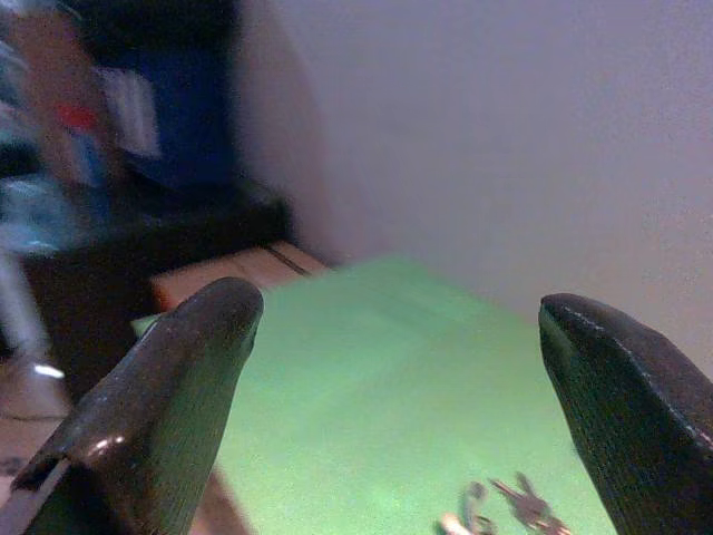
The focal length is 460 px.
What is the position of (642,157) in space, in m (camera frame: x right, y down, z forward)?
(0.285, -0.115, 0.461)

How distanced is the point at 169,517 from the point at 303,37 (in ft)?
2.871

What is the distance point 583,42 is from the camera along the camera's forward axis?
1.545 ft

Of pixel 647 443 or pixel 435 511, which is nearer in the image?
pixel 647 443

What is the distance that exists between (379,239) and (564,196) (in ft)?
1.172

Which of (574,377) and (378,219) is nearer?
(574,377)

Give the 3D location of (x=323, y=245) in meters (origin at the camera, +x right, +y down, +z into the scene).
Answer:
(-0.083, -0.051, 0.953)

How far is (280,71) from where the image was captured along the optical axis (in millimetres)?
887

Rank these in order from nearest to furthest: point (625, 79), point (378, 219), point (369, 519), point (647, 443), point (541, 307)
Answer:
1. point (647, 443)
2. point (541, 307)
3. point (369, 519)
4. point (625, 79)
5. point (378, 219)

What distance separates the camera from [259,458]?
15.98 inches

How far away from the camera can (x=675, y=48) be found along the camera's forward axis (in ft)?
1.359

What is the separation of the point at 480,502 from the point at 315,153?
0.681 metres

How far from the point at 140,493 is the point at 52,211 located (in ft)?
3.343

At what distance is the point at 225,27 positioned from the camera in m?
0.954

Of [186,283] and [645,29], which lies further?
[186,283]

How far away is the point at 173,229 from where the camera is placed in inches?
34.13

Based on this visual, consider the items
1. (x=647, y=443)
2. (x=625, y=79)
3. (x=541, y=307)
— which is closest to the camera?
(x=647, y=443)

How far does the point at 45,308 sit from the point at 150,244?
0.681 ft

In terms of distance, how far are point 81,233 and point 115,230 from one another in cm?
5.6

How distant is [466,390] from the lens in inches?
19.66

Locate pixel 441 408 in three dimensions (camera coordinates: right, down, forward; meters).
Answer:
(0.082, 0.144, 0.473)

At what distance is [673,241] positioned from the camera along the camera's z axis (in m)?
0.461

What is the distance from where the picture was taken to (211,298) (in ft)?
0.287
